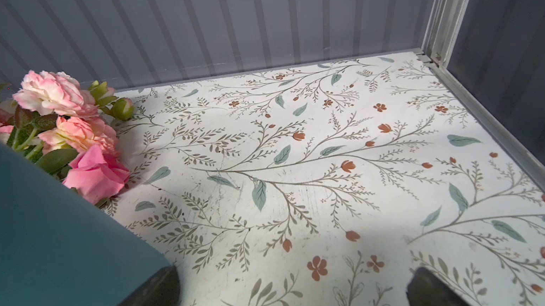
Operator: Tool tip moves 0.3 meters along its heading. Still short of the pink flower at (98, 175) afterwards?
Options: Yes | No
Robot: No
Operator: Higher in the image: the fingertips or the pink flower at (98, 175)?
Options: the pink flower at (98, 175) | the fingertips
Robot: the pink flower at (98, 175)
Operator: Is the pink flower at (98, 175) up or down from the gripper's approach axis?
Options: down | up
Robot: down
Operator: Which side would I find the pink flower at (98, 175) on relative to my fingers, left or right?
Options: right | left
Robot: left
